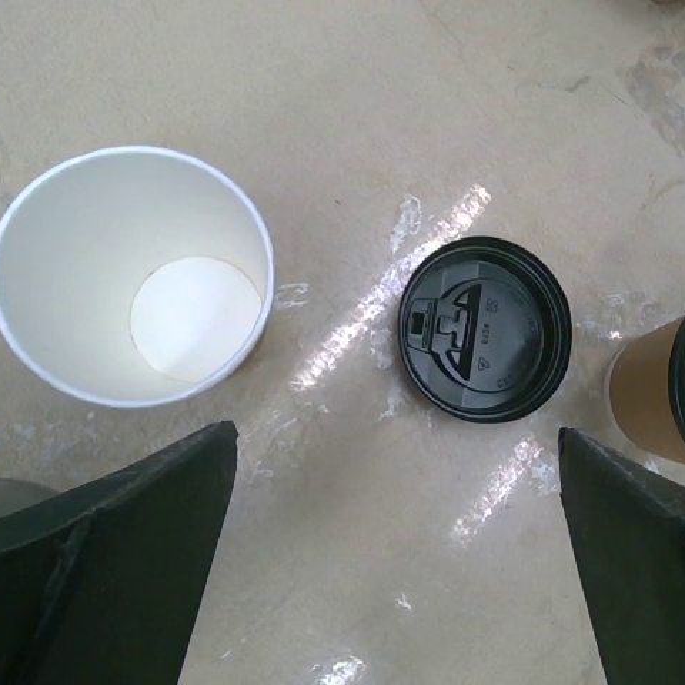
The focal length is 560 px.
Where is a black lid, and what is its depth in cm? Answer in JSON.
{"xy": [484, 324], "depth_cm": 28.5}
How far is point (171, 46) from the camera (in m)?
0.284
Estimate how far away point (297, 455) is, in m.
0.269
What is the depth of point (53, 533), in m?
0.078
